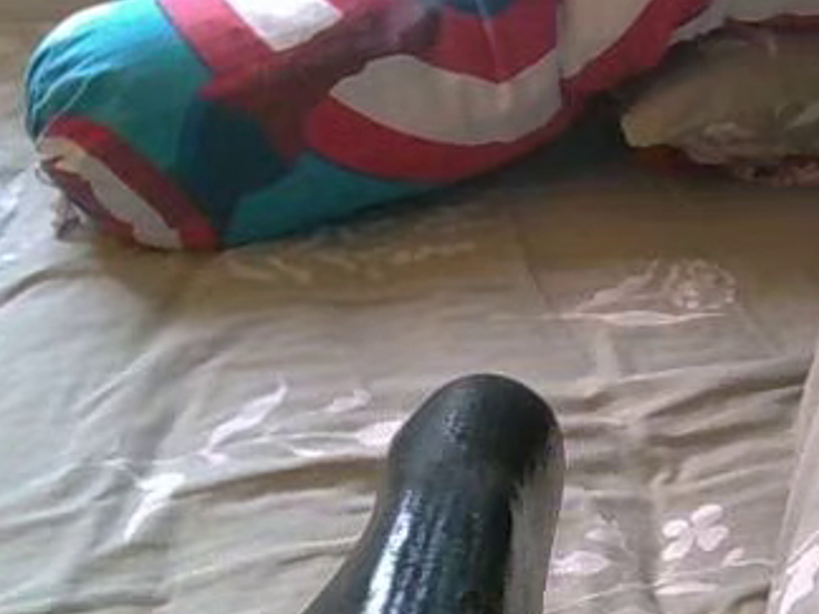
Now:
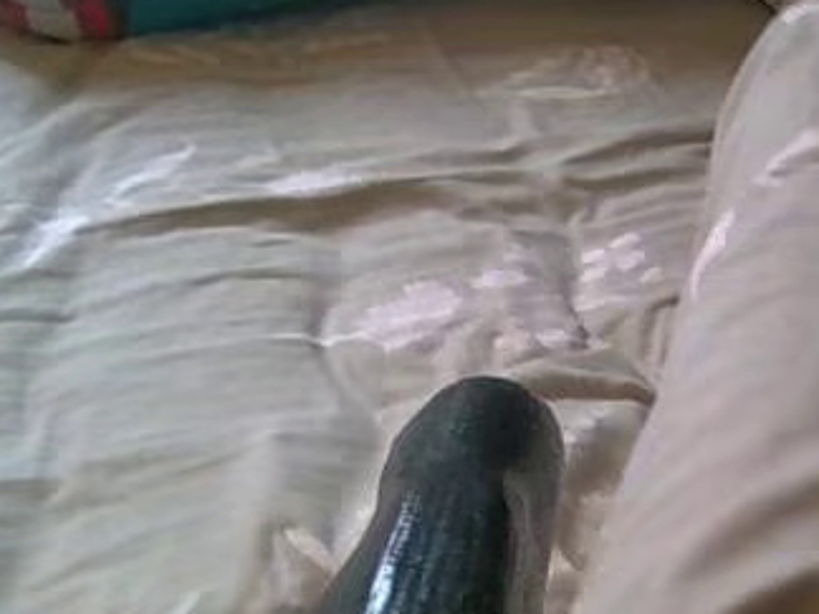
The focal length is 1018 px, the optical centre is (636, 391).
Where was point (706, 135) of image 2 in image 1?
[793, 382]
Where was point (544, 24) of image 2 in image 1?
[630, 231]
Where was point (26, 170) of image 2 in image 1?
[128, 416]
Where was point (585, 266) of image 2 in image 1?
[667, 540]
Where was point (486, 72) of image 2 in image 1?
[572, 290]
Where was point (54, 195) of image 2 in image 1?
[152, 446]
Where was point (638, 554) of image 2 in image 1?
out of view
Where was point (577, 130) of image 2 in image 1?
[662, 371]
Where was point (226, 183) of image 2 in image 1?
[315, 432]
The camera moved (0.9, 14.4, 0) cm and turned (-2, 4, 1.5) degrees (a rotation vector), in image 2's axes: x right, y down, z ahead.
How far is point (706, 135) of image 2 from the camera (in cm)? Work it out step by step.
In image 1: (793, 382)
Lens distortion: small
With the camera's turn undone = (793, 382) rotated by (2, -4, -1.5) degrees = (720, 343)
Shift in y = 343 - 135 = 208 px
Pixels from centre = 343 - 391 = -48 px
Depth = (focal length * move down - pixels from centre * move ahead) / shift = (1018 * 14.4 - (-48) * 0) / 208 = (14659.2 - 0) / 208 = 14659.2 / 208 = 70.5 cm
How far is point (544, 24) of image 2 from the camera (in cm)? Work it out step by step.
In image 1: (630, 231)
Lens distortion: small
With the camera's turn undone = (630, 231) rotated by (2, -4, -1.5) degrees = (554, 195)
Shift in y = 195 - 24 = 171 px
Pixels from centre = 195 - 391 = -196 px
Depth = (focal length * move down - pixels from centre * move ahead) / shift = (1018 * 14.4 - (-196) * 0) / 171 = (14659.2 - 0) / 171 = 14659.2 / 171 = 85.7 cm
